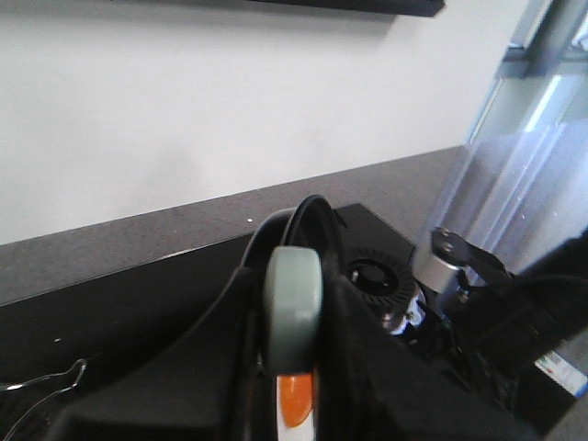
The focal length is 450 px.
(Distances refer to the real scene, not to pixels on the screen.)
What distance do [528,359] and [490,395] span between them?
51 mm

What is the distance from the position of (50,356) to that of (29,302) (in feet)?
0.259

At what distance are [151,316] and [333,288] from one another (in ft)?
1.440

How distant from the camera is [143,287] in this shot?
0.528 m

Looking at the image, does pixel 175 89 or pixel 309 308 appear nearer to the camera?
pixel 309 308

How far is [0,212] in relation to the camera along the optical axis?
51.9 centimetres

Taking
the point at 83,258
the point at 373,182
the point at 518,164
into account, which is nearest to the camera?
the point at 83,258

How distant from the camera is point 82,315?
0.478 m

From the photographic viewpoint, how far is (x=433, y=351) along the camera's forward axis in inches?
14.24

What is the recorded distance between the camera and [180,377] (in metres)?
0.063

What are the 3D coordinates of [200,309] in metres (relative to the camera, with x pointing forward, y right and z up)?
(0.519, -0.108, -0.125)

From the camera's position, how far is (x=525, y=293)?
31.9cm

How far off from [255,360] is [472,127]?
115.6 cm

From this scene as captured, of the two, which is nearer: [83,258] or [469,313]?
[469,313]

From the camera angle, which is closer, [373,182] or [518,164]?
[373,182]

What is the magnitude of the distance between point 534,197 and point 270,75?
26.45 inches

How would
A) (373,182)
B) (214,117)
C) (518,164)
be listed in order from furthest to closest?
(518,164) > (373,182) > (214,117)

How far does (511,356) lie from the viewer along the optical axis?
31.9 cm

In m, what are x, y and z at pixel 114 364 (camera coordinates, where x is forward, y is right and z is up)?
(0.438, -0.174, -0.158)

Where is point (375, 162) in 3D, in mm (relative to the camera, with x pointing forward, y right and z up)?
(951, 170, 80)

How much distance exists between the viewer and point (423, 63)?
849 mm

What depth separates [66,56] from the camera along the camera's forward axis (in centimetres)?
46.5
